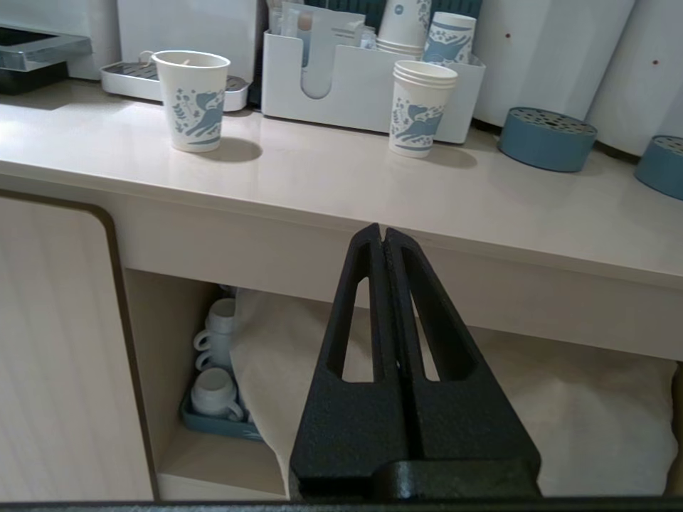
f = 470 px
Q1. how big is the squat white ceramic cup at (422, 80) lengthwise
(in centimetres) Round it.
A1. 11 centimetres

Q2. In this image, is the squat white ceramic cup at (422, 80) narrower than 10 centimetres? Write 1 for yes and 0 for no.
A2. 1

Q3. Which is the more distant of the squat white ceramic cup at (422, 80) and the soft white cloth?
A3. the soft white cloth

